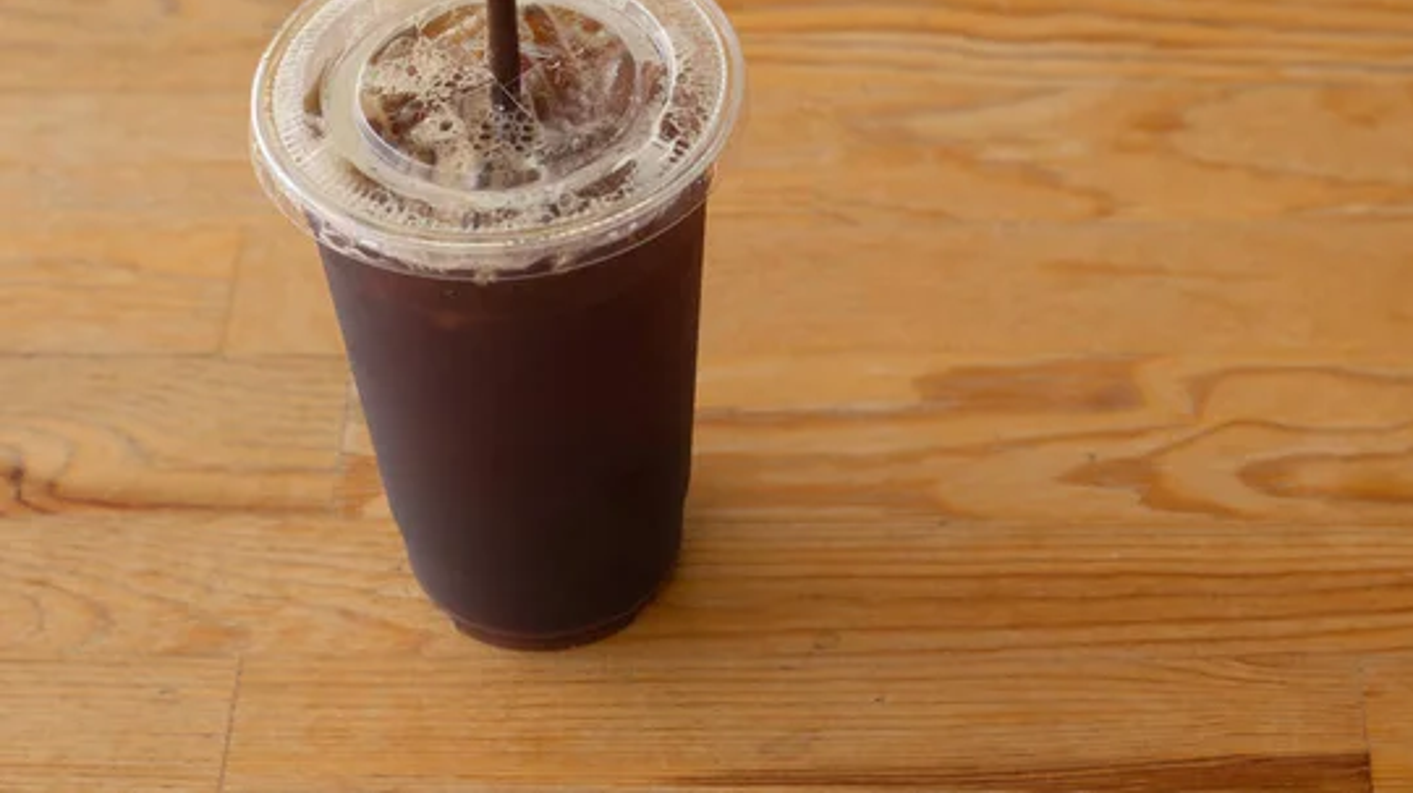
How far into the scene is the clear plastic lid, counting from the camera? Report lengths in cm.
Looks like 64.1 cm.

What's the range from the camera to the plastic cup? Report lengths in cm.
Roughly 63.1 cm from the viewpoint.

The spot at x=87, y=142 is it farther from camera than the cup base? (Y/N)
Y

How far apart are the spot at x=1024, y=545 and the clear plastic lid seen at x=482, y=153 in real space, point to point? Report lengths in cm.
My estimate is 20.0 cm.

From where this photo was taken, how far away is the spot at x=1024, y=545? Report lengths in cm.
The depth is 77.1 cm.

